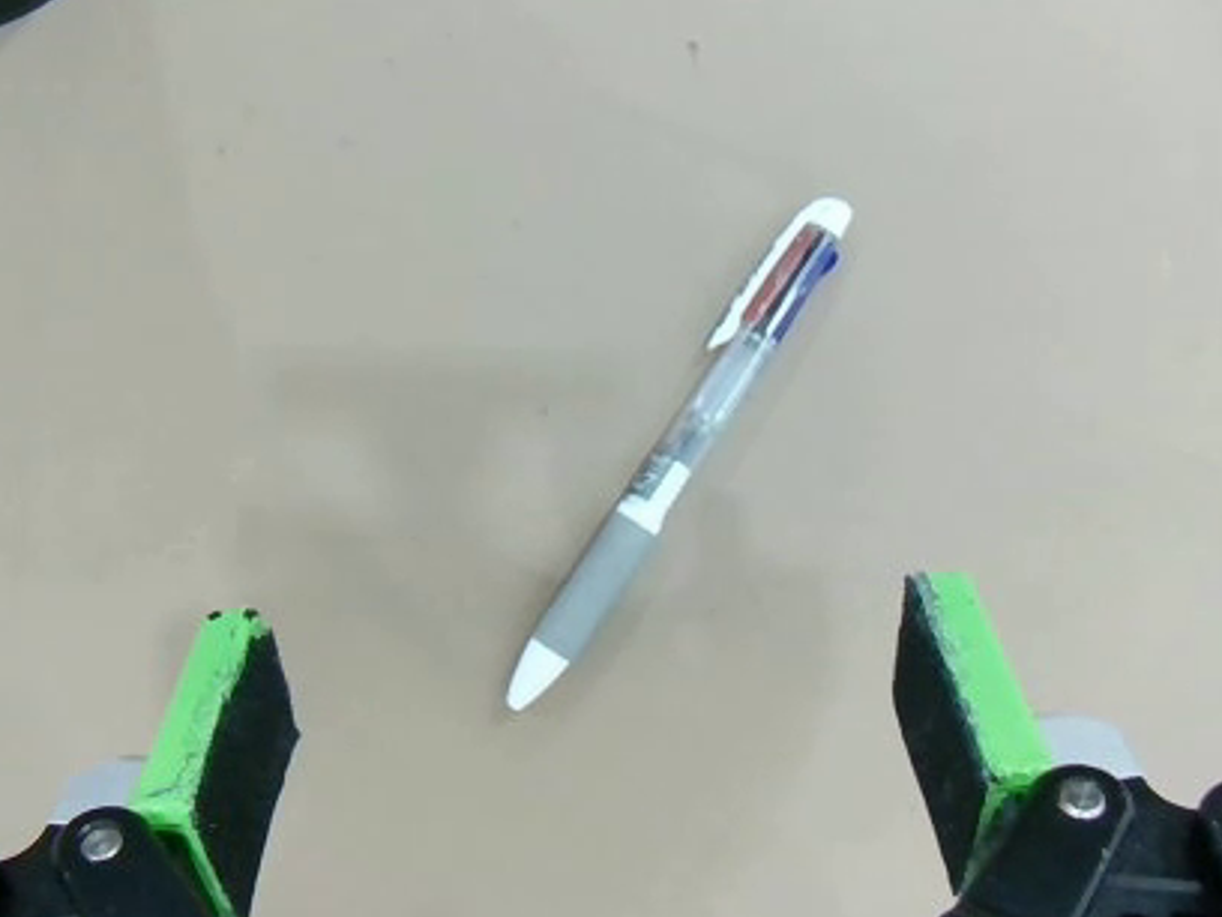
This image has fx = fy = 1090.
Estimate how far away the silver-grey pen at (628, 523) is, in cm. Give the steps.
Real size ≈ 14.2 cm
Edges: (509, 709), (837, 200)
Apparent size = √((837 - 509)² + (709 - 200)²) = 606 px
Distance = focal length · real size / apparent size = 1090 · 14.2 / 606 = 25.5 cm
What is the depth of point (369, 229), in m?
0.247
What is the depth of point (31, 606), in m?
0.228
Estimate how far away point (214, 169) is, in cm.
24.3
